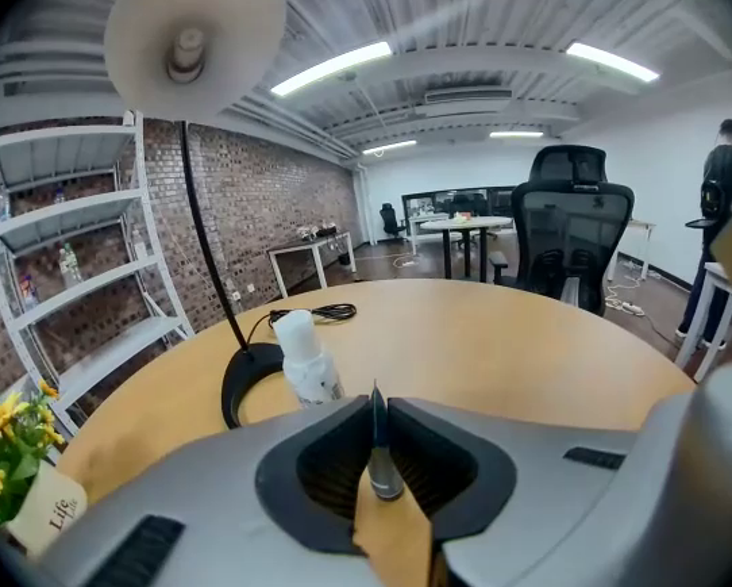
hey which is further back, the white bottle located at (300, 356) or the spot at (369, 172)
The spot at (369, 172)
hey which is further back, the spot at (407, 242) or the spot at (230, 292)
The spot at (407, 242)
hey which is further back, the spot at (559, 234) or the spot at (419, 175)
The spot at (419, 175)
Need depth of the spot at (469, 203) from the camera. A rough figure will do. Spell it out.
Four hundred two centimetres
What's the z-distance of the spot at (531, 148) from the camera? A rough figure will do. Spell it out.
Three hundred fifty-two centimetres
